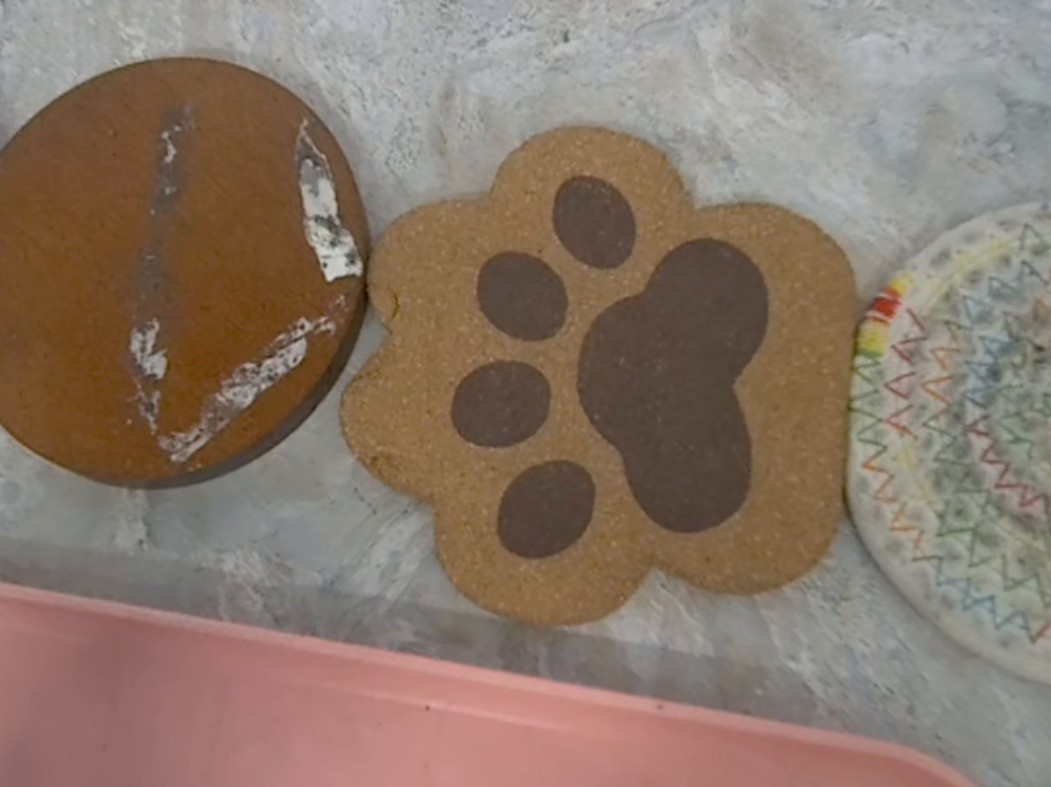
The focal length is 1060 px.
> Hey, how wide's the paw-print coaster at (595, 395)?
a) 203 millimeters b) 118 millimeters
b
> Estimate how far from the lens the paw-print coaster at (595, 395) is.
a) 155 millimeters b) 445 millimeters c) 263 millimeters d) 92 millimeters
c
